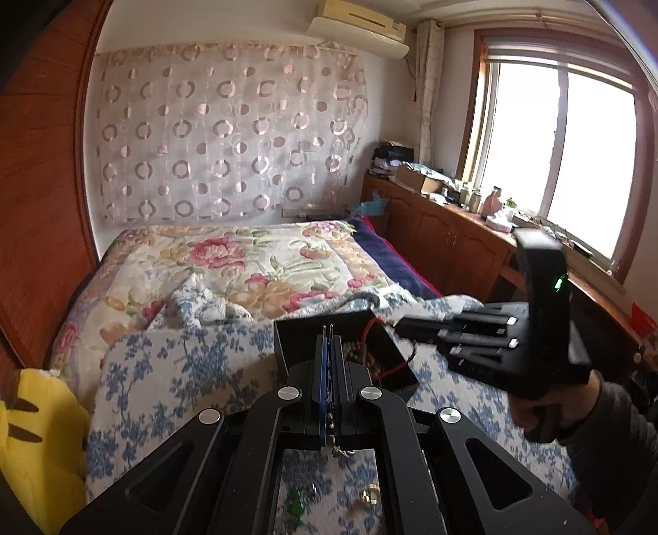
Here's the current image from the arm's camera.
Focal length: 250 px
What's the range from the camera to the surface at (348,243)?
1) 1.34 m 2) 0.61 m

1)

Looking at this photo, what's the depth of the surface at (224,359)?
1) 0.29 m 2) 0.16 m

1)

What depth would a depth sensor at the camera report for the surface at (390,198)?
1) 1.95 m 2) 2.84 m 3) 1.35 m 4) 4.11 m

1)

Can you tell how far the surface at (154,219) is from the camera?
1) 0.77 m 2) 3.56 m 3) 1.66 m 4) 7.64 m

3)

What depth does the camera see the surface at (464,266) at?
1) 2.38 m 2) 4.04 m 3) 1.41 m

3)

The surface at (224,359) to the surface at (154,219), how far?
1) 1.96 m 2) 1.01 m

1)

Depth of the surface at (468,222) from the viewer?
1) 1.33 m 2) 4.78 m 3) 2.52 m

1)

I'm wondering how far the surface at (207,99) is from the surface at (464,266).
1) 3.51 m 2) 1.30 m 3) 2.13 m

3)

